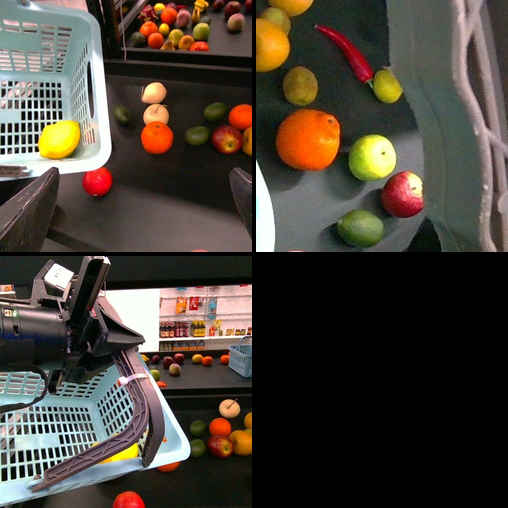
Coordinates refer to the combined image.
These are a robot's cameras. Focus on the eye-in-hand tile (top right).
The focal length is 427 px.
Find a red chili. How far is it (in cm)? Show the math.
Position in the image: (347, 52)
Opposite edges: (327, 27), (370, 79)
Size in the image = sqrt((370 - 327)^2 + (79 - 27)^2) = 67 px
Actual size: about 13.6 cm
Distance = focal length * actual size / size in the image = 427 * 13.6 / 67 = 86.7 cm
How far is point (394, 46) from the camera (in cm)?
6.7
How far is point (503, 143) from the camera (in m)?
0.07
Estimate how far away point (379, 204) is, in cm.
74.8
